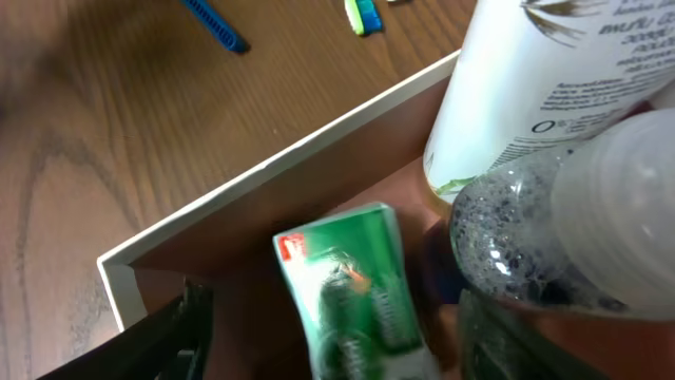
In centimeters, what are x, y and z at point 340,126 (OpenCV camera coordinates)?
(0.2, -2.1, 11.4)

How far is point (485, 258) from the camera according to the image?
8.5cm

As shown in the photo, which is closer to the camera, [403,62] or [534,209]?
[534,209]

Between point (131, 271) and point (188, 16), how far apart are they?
0.691ft

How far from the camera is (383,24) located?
236 millimetres

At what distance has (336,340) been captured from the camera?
0.14 metres

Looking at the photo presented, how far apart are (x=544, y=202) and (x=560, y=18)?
39mm

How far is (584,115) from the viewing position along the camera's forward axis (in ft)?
0.25

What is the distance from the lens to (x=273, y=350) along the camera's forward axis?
0.17 metres

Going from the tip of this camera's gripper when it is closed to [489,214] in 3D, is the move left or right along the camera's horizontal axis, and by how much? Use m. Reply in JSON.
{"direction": "right", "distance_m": 0.040}

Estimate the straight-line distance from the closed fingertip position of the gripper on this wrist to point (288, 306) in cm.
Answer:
9.3

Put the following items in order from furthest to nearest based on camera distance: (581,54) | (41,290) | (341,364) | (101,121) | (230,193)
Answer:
(101,121)
(41,290)
(341,364)
(230,193)
(581,54)

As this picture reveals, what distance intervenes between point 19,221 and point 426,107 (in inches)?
9.71

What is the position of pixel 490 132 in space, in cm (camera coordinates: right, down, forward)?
(4.4, -1.6, 9.7)

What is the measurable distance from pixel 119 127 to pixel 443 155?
0.680 ft

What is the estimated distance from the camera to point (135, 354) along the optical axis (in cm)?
6.0

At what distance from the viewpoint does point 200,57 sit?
237 mm

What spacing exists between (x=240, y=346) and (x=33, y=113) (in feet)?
0.70

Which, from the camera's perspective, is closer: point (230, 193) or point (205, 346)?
point (205, 346)

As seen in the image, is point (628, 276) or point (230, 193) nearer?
point (628, 276)

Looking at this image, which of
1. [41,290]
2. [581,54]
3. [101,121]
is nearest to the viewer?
[581,54]

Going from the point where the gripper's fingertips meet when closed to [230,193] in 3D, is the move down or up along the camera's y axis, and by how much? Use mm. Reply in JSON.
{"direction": "up", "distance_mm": 33}

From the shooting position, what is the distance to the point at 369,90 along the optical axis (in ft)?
0.72

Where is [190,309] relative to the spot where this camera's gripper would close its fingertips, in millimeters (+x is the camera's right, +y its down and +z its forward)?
(-34, -6, -14)

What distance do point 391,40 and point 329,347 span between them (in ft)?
0.64

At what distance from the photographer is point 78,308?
18.9 centimetres

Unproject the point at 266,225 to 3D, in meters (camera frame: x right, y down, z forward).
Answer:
(-0.030, 0.017, 0.153)
